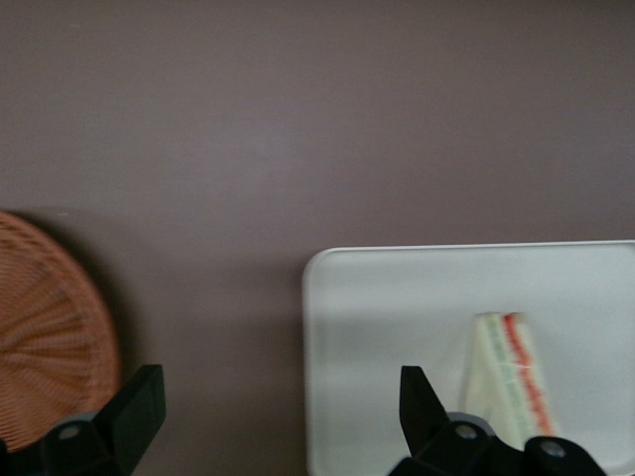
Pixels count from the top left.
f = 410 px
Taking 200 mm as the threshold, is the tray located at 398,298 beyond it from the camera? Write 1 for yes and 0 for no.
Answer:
1
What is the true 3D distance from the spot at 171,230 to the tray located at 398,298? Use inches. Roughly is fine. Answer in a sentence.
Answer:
Measured in 3D, the distance from the spot at 171,230 to the tray located at 398,298 is 10 in.
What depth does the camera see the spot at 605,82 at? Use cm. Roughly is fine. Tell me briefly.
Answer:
The depth of the spot at 605,82 is 42 cm.
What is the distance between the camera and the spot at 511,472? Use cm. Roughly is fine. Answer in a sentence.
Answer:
Relative to the camera, the spot at 511,472 sits at a depth of 10 cm.
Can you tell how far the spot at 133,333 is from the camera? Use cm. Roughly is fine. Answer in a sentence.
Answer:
In camera coordinates, the spot at 133,333 has a depth of 42 cm.
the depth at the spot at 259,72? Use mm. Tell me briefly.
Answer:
The depth of the spot at 259,72 is 405 mm.
